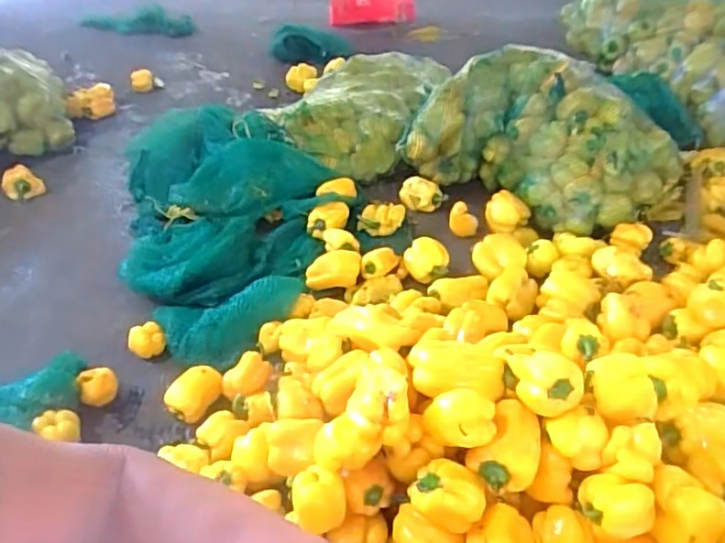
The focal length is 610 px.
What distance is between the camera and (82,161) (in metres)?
1.874

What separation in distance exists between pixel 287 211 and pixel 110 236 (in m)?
0.433

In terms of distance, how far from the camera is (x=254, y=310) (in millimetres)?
1115

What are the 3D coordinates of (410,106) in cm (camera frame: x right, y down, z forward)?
(14.2, -48.9, 180.1)

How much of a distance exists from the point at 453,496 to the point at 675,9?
1960 millimetres

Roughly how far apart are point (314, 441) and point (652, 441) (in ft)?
1.350

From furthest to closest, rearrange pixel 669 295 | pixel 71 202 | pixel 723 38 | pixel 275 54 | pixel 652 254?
1. pixel 275 54
2. pixel 723 38
3. pixel 71 202
4. pixel 652 254
5. pixel 669 295

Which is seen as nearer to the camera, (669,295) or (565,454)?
(565,454)

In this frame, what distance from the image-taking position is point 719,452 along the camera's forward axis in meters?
0.768

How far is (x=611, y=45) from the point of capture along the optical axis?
7.151 feet

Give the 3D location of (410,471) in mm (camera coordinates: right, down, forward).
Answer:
(61, 255, 765)

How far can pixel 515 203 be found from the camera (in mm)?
1410

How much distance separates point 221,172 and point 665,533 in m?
1.177

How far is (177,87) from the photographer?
7.991 ft

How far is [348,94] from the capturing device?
1.817 metres

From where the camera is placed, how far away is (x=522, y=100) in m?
1.489

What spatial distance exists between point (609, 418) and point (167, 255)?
927 millimetres

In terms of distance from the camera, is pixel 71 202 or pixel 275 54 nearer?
pixel 71 202

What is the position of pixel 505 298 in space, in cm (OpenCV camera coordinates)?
(27.2, 5.3, 114.0)

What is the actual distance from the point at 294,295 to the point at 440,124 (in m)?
0.589

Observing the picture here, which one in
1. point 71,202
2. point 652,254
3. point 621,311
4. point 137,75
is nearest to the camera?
point 621,311

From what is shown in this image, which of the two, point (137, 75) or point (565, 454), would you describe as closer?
point (565, 454)

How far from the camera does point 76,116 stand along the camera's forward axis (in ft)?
6.996
